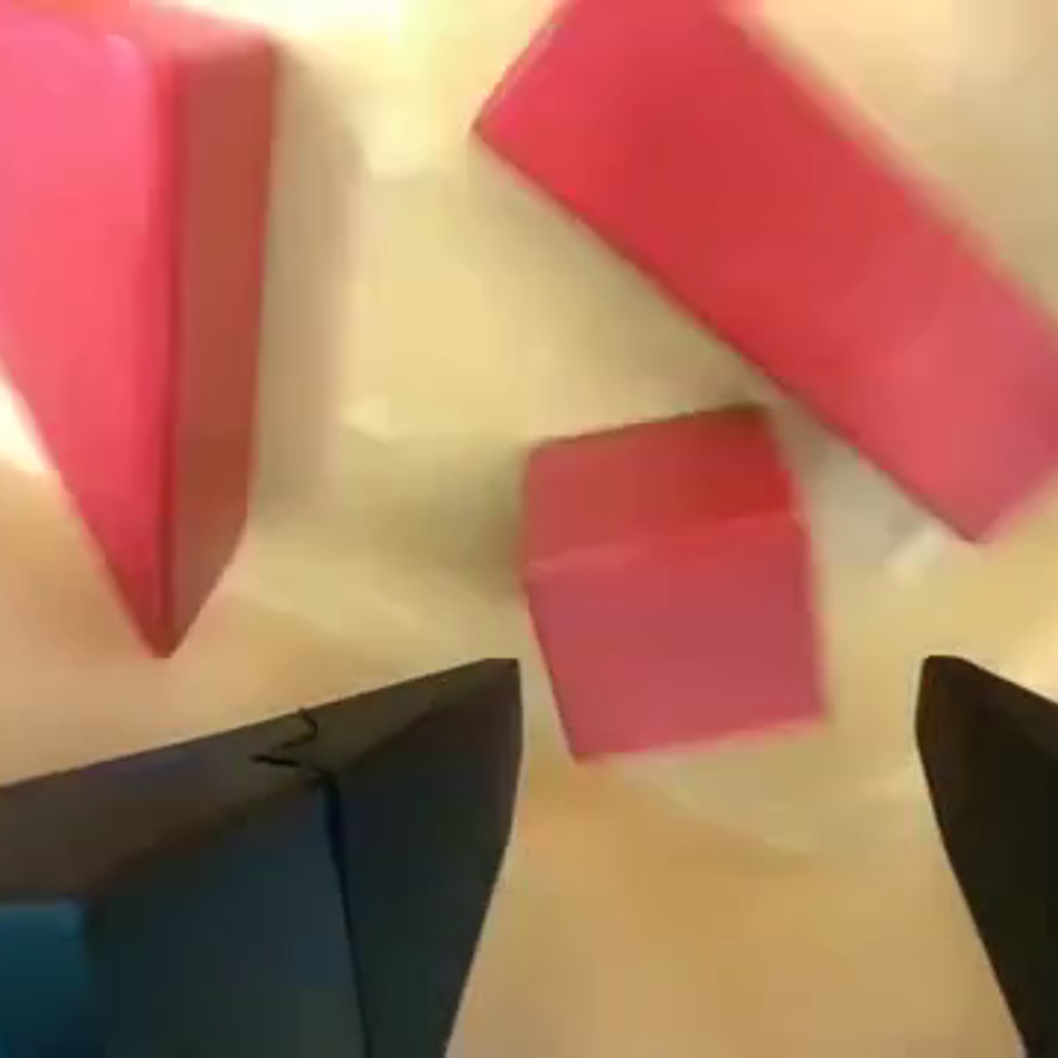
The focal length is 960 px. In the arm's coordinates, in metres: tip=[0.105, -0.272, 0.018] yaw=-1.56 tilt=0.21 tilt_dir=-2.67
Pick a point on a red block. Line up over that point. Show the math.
Red block: pixel (665, 533)
Where the gripper would land: (720, 701)
Error right in the picture ~ -0.007 m
Error up in the picture ~ 0.022 m
Picture right, in the arm's axes = (cos(yaw), sin(yaw)) = (cos(-1.56), sin(-1.56)) = (0.011, -1.000)
Picture up, in the arm's axes = (-sin(yaw), cos(yaw)) = (1.000, 0.011)
Move = error right * picture right + error up * picture up = -0.007 * (0.011, -1.000) + 0.022 * (1.000, 0.011) = (0.022, 0.007) m
Target = tip + move = (0.105, -0.272) + (0.022, 0.007) = (0.127, -0.265) m
Length of the move = sqrt(0.022**2 + 0.007**2) = 0.023 m
Lined up already (within 0.02 m)? 0.023 >= 0.02, so no
